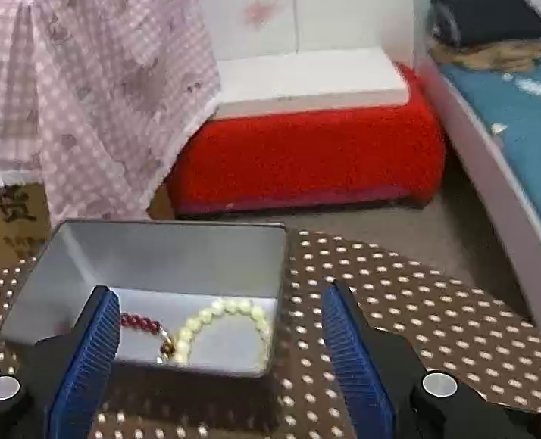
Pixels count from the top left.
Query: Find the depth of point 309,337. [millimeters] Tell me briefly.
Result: Close to 274 millimetres.
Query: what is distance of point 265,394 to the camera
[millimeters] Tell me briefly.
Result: The depth is 199 millimetres.
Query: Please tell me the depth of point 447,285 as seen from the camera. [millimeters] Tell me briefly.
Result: About 291 millimetres from the camera.
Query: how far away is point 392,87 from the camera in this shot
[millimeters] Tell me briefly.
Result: Roughly 1159 millimetres.
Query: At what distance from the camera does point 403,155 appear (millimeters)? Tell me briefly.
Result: Roughly 1237 millimetres from the viewpoint.
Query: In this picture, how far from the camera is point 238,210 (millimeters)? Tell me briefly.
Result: It's roughly 1382 millimetres from the lens.
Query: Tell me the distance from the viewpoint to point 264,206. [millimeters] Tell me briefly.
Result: 1348 millimetres from the camera.
